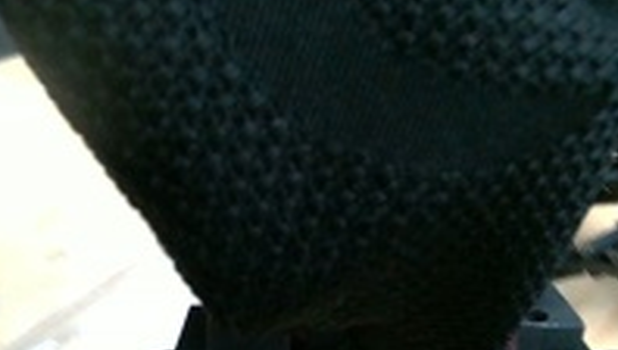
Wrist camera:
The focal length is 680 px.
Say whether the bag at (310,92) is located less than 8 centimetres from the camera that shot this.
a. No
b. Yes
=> b
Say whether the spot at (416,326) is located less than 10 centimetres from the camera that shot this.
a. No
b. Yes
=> b
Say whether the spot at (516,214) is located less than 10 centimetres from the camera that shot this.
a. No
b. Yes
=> b
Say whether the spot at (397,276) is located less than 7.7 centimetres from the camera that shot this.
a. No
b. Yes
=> b
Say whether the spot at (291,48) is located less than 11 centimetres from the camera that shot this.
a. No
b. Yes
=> b
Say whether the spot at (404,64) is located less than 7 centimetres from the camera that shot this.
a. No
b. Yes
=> b
